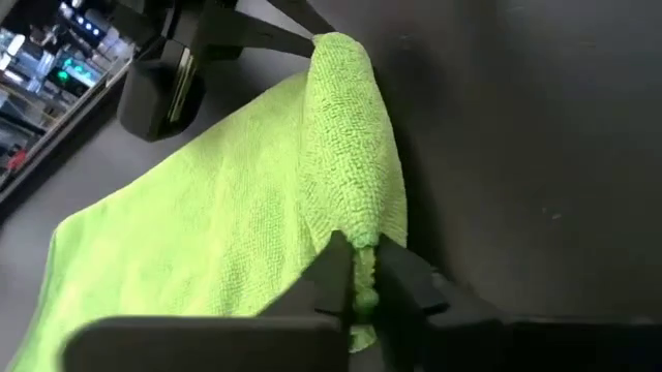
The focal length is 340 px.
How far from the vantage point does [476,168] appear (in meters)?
0.105

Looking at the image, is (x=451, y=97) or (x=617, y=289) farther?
(x=451, y=97)

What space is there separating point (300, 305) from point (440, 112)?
89mm

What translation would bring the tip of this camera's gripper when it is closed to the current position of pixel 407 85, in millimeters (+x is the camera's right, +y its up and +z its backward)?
(19, 61, -25)

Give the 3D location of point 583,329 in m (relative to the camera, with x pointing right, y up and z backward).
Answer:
(0.026, -0.014, -0.034)

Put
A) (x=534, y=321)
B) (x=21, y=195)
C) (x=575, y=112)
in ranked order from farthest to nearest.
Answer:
(x=21, y=195), (x=575, y=112), (x=534, y=321)

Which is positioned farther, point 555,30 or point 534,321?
point 555,30

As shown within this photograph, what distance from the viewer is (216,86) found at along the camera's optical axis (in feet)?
0.764

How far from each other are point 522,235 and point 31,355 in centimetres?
30.4

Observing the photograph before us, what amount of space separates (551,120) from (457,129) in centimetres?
2.7

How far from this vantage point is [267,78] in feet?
0.656

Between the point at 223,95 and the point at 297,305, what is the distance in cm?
19.4

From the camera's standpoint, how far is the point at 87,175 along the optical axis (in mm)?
308

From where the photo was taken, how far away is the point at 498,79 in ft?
0.369

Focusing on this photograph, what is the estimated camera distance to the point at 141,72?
176mm

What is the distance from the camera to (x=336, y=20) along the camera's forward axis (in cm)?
18.0

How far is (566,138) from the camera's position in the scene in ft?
0.305

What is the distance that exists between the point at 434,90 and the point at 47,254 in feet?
1.104

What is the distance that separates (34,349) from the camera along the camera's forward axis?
0.225 metres

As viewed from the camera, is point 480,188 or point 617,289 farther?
point 480,188

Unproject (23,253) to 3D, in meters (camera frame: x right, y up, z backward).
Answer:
(-0.299, -0.062, -0.319)

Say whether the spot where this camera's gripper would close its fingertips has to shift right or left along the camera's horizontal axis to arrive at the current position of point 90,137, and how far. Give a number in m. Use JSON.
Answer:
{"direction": "left", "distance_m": 0.264}

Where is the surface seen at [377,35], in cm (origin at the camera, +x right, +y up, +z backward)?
(2.0, 7.2, -15.6)

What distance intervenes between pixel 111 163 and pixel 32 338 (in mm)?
139

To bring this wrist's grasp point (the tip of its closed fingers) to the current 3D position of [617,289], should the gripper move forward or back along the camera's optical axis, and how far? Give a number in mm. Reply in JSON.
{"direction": "back", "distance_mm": 35}

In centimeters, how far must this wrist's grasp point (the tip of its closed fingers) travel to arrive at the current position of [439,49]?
8.4

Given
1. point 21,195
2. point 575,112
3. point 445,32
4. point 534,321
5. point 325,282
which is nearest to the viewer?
point 534,321
